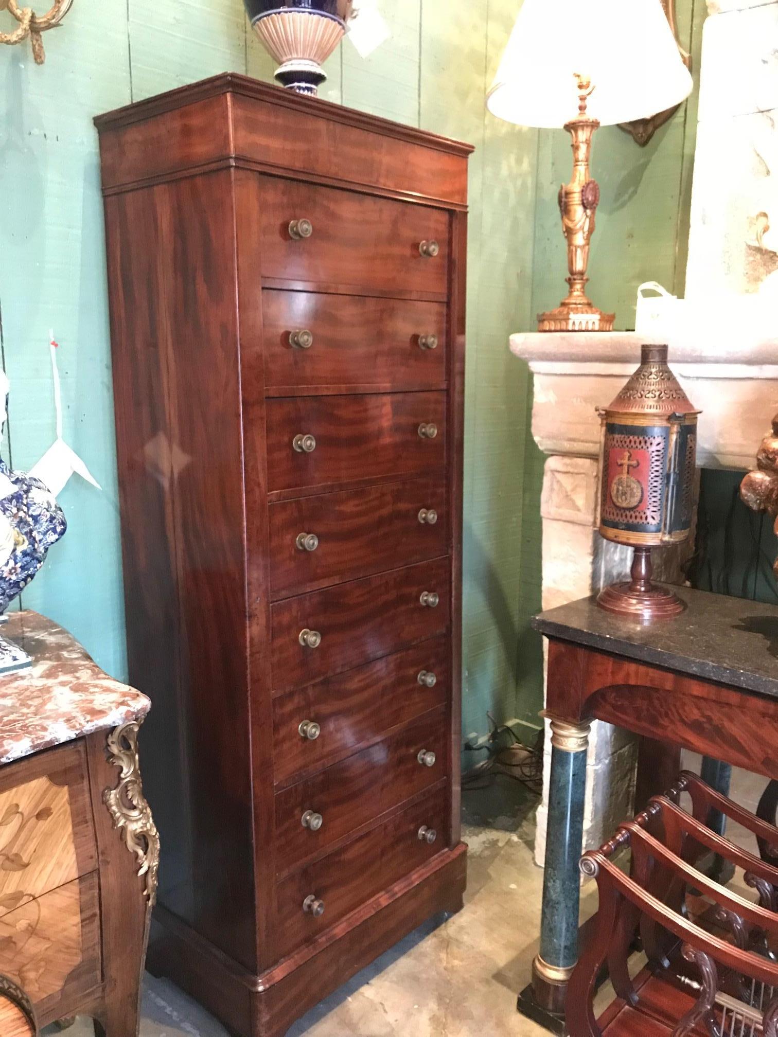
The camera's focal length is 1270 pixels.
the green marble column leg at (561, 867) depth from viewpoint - 98.7 inches
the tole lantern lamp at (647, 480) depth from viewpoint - 95.2 inches
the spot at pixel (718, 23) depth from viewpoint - 114.2 inches
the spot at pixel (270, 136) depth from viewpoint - 90.2 inches
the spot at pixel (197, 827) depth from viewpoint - 101.7 inches
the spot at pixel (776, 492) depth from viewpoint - 89.1 inches
